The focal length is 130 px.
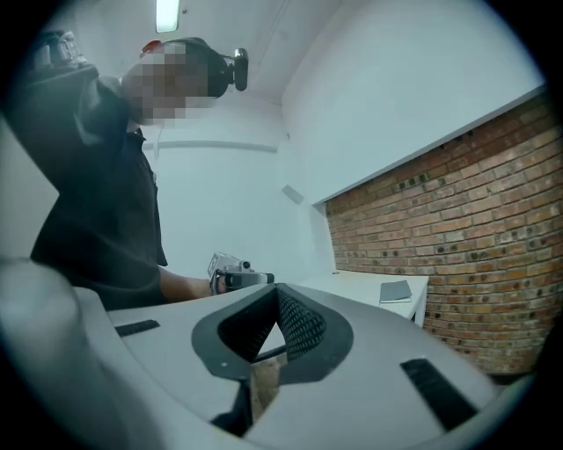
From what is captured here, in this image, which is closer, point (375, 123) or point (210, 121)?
point (375, 123)

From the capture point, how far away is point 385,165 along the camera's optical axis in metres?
0.605

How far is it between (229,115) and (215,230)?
1.297m

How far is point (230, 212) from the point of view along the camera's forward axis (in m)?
1.083

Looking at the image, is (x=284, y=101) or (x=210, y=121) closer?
(x=210, y=121)

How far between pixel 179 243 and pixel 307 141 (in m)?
1.453

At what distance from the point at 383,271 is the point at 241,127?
1847 mm

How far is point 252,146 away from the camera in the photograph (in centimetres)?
127.2

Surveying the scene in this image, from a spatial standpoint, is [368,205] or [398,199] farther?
[368,205]

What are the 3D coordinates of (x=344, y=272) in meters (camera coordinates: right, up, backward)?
(0.555, -0.444, -1.032)

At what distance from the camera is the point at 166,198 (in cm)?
89.0

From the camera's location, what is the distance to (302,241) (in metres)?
1.272

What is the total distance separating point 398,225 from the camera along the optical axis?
681 mm

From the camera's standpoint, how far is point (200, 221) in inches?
38.10

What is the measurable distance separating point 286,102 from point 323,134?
3.228 ft

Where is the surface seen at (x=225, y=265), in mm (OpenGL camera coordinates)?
(-120, -100, -277)

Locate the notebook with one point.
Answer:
[397,291]

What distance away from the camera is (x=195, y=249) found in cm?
91.1
